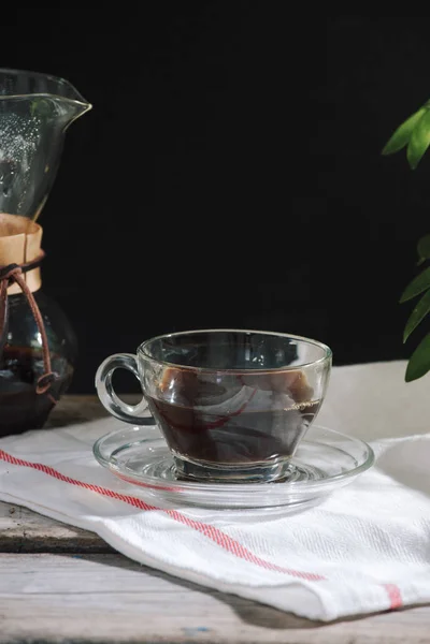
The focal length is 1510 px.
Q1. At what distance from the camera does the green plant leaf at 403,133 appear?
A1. approximately 0.782 meters

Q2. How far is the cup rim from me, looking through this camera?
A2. approximately 0.733 meters

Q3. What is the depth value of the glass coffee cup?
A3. approximately 0.724 meters

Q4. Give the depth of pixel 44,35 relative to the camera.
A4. approximately 1.038 meters

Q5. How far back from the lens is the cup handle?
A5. approximately 0.784 meters

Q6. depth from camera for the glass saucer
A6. approximately 0.705 meters

